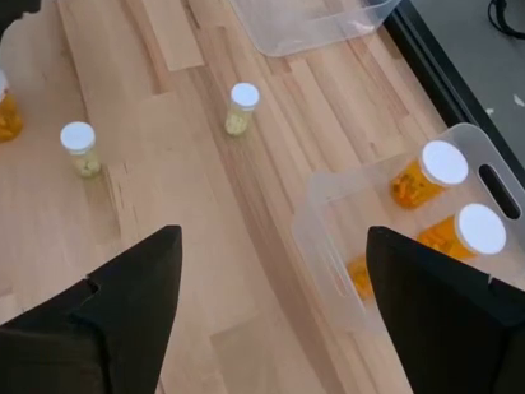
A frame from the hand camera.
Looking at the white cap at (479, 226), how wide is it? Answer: Roughly 4.5 centimeters.
